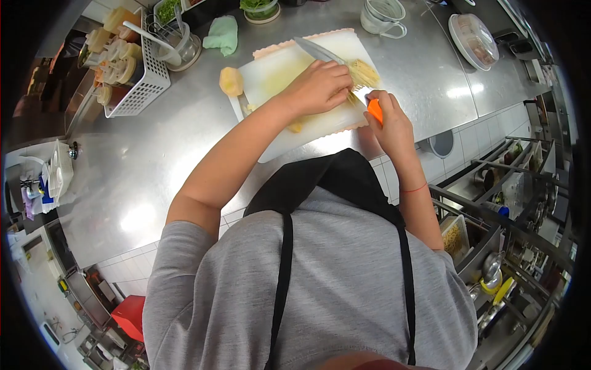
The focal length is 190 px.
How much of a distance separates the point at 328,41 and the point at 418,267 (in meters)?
0.435

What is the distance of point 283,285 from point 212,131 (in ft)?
1.144

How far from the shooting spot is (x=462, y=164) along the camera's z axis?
1209mm

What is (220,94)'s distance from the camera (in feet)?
1.161

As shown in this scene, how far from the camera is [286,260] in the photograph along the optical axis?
0.493ft

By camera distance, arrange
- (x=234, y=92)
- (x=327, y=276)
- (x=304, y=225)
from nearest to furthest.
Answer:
(x=327, y=276) < (x=304, y=225) < (x=234, y=92)

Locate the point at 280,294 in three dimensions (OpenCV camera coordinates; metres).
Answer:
(-0.011, 0.083, 0.131)

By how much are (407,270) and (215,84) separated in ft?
1.523

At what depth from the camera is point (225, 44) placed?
0.987ft

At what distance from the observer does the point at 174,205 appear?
0.692 ft

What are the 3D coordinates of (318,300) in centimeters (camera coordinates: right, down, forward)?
(1.8, 8.9, 12.9)

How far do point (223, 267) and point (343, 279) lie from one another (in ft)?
0.327

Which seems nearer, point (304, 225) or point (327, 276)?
point (327, 276)

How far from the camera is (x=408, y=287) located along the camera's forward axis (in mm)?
128

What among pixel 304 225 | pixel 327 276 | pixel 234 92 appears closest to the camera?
pixel 327 276

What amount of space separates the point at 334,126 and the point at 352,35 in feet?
0.766

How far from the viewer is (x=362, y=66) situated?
1.024 ft

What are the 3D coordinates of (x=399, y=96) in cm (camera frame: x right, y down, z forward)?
(23.6, -20.8, 34.6)

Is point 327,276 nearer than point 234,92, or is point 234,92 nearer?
point 327,276

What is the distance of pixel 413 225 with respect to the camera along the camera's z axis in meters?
0.258

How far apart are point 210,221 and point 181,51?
38.0 cm

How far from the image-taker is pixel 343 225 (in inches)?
7.15
